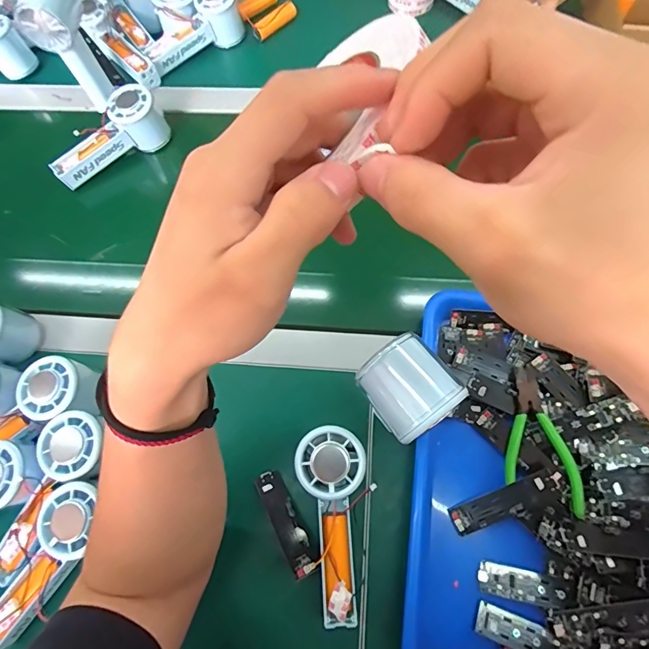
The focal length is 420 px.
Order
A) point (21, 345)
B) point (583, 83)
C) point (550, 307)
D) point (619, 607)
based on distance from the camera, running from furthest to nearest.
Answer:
point (21, 345) > point (619, 607) > point (550, 307) > point (583, 83)

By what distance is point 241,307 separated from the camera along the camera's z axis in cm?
15.3

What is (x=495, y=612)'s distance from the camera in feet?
1.12

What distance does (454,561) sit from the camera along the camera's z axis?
0.36 metres

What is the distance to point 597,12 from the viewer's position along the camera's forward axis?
540mm

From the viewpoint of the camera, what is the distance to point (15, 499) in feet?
1.20

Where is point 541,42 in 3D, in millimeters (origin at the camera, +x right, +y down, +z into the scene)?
(55, -72, 107)

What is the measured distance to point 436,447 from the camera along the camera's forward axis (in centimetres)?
38.9

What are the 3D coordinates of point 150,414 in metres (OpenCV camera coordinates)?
(-0.083, 0.043, 0.201)

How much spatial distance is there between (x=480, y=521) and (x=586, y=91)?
1.142ft

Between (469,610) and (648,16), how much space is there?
68.0cm

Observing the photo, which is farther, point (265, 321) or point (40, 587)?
point (40, 587)

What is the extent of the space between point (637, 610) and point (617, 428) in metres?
0.13

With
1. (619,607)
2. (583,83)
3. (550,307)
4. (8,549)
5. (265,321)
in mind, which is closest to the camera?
(583,83)

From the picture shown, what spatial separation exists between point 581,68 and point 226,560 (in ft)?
1.35

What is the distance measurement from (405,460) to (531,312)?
295 mm

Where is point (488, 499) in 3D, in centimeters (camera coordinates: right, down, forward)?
(14.2, 15.1, 36.4)

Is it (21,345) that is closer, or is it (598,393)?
(598,393)

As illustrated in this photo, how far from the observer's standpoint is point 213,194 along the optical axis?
0.15 m

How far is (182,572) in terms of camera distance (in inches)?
11.49

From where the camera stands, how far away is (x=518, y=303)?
130mm

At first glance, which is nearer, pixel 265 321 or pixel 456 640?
pixel 265 321

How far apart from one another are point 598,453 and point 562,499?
0.164 ft
